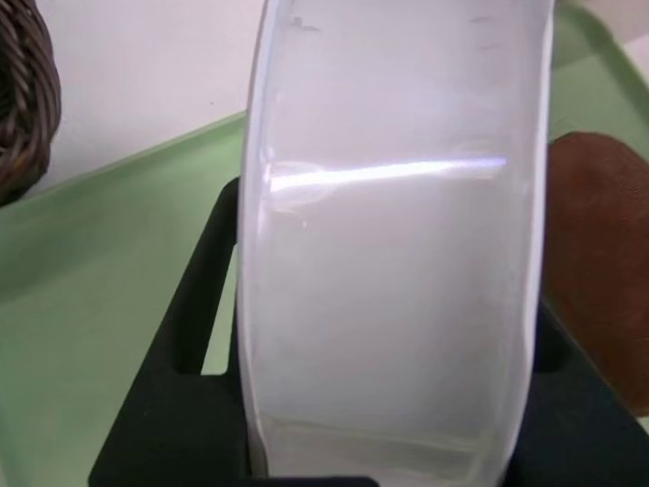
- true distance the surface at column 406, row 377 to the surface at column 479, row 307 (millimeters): 13
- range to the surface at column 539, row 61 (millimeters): 78
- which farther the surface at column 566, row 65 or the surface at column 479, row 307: surface at column 566, row 65
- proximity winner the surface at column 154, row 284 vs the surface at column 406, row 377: surface at column 406, row 377
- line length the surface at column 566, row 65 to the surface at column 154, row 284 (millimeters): 267
